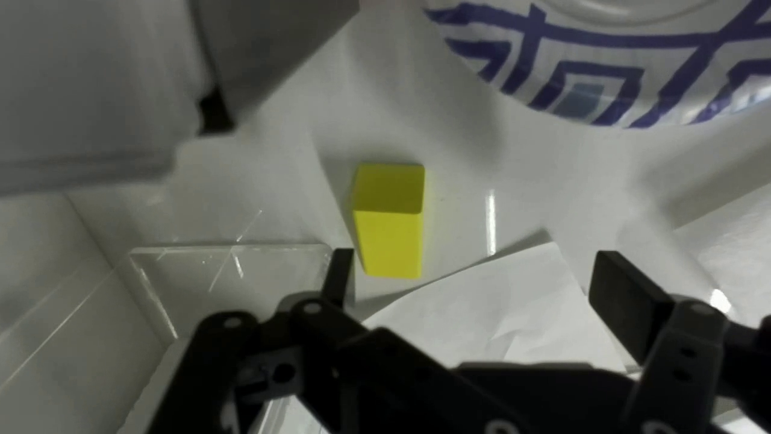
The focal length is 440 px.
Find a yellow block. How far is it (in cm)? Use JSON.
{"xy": [392, 223], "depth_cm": 19.0}
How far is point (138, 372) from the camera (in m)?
0.258
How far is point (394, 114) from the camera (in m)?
0.181
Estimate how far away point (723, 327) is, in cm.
10.8
